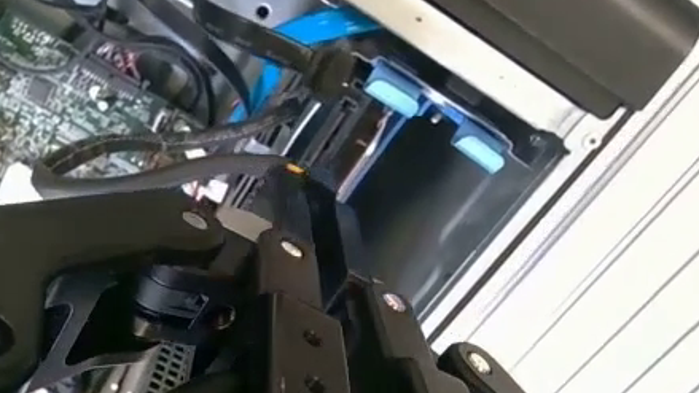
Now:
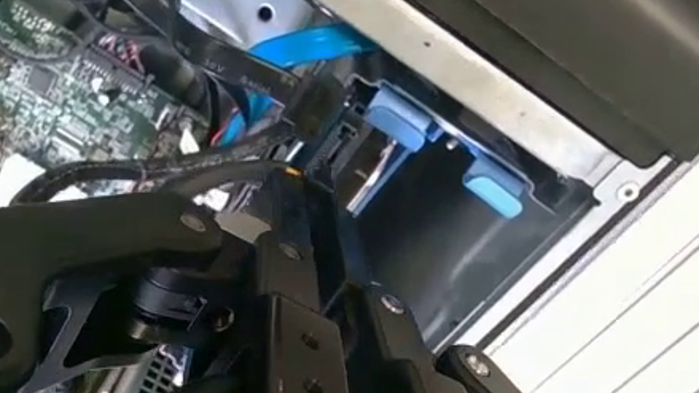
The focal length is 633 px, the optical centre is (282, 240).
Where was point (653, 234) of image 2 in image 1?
[612, 210]
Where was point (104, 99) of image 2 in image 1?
[103, 105]
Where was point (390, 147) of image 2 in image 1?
[386, 117]
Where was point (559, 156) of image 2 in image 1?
[533, 112]
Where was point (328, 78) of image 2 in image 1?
[339, 51]
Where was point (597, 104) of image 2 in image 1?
[562, 65]
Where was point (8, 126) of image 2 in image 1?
[9, 136]
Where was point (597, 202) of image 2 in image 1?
[567, 152]
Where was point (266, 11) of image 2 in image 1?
[263, 10]
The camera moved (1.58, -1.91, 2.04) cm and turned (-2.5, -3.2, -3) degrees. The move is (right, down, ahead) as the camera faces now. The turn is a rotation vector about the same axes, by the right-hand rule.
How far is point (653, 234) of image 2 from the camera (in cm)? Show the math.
In image 1: (612, 210)
Lens distortion: small
Corrected for the turn = (612, 210) rotated by (2.5, 3.2, 3) degrees = (661, 200)
Parallax in y = 200 - 234 = -34 px
Pixels from centre = 200 - 240 = -40 px
Depth = (focal length * move down - pixels from centre * move ahead) / parallax = (633 * (-1.91) - (-40) * 2.04) / (-34) = (-1209.03 - (-81.6)) / (-34) = -1127.43 / (-34) = 33.2 cm
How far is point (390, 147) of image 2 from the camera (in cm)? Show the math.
In image 1: (386, 117)
Lens distortion: small
Corrected for the turn = (386, 117) rotated by (2.5, 3.2, 3) degrees = (431, 93)
Parallax in y = 93 - 147 = -54 px
Pixels from centre = 93 - 240 = -147 px
Depth = (focal length * move down - pixels from centre * move ahead) / parallax = (633 * (-1.91) - (-147) * 2.04) / (-54) = (-1209.03 - (-299.88)) / (-54) = -909.15 / (-54) = 16.8 cm
